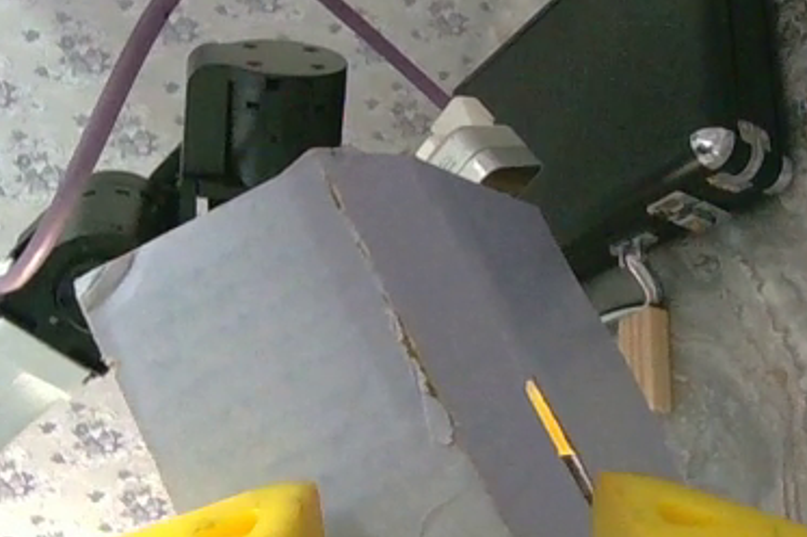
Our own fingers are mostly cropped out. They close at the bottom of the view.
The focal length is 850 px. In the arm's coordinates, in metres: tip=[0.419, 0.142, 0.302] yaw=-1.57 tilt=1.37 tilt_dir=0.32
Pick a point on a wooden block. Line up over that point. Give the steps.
Wooden block: at (645, 334)
Where the gripper would land: right of the image
Offset right in the image ≈ -0.210 m
Offset up in the image ≈ 0.240 m
Image right, in the arm's axes = (cos(yaw), sin(yaw)) = (cos(-1.57), sin(-1.57)) = (0.001, -1.000)
Image up, in the arm's axes = (-sin(yaw), cos(yaw)) = (1.000, 0.001)
Move = offset right × image right + offset up × image up = -0.210 × (0.001, -1.000) + 0.240 × (1.000, 0.001) = (0.240, 0.210) m
Goal = tip + move = (0.419, 0.142) + (0.240, 0.210) = (0.659, 0.352) m
Length of the move = √(0.240² + 0.210²) = 0.319 m
Lined up already (within 0.02 m)? 0.319 ≥ 0.02, so no
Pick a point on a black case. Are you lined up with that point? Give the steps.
Black case: at (641, 85)
Where the gripper would land: right of the image
Offset right in the image ≈ -0.122 m
Offset up in the image ≈ 0.337 m
Image right, in the arm's axes = (cos(yaw), sin(yaw)) = (cos(-1.57), sin(-1.57)) = (0.001, -1.000)
Image up, in the arm's axes = (-sin(yaw), cos(yaw)) = (1.000, 0.001)
Move = offset right × image right + offset up × image up = -0.122 × (0.001, -1.000) + 0.337 × (1.000, 0.001) = (0.337, 0.122) m
Goal = tip + move = (0.419, 0.142) + (0.337, 0.122) = (0.756, 0.264) m
Length of the move = √(0.337² + 0.122²) = 0.358 m
Lined up (within 0.02 m)? 0.358 ≥ 0.02, so no
